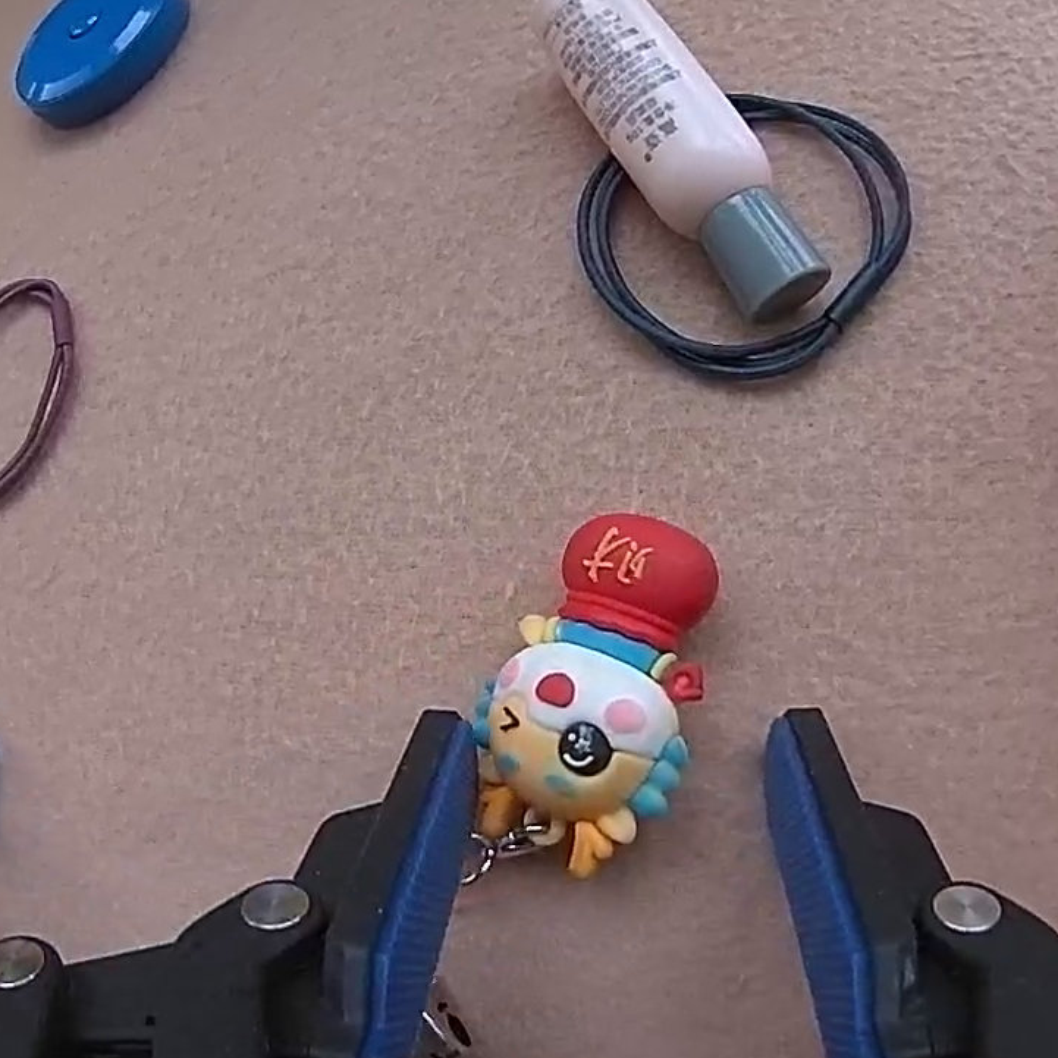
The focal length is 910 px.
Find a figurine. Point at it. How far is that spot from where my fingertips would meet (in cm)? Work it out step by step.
Where the fingertips would meet: at (625, 753), depth ~ 12.9 cm
Figurine: at (577, 731), depth ~ 11.0 cm
Ahead = object depth - fingertip depth = 11.0 - 12.9 = -1.9 cm
Right of the fingertips ~ -0.6 cm
Down from the fingertips ~ -0.8 cm
Total distance = sqrt(ahead**2 + right**2 + down**2) = sqrt((-1.9)**2 + (-0.6)**2 + (-0.8)**2) = 2.1 cm
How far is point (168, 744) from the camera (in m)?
0.138
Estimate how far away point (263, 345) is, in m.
0.154
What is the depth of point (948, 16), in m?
0.151
